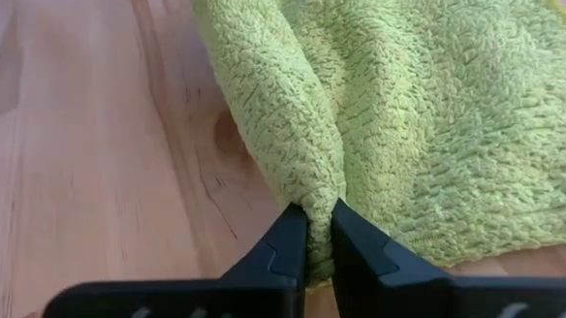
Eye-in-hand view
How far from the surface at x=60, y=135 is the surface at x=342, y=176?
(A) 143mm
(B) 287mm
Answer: A
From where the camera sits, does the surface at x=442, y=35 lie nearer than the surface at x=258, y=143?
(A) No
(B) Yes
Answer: A
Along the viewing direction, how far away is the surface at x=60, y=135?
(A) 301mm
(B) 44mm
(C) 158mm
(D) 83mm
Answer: C
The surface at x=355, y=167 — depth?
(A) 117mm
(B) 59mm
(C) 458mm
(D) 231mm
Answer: A
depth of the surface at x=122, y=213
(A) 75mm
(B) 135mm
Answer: B
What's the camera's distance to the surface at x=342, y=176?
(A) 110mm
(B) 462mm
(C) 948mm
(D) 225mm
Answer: A
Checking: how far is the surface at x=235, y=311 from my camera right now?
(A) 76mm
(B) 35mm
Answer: B
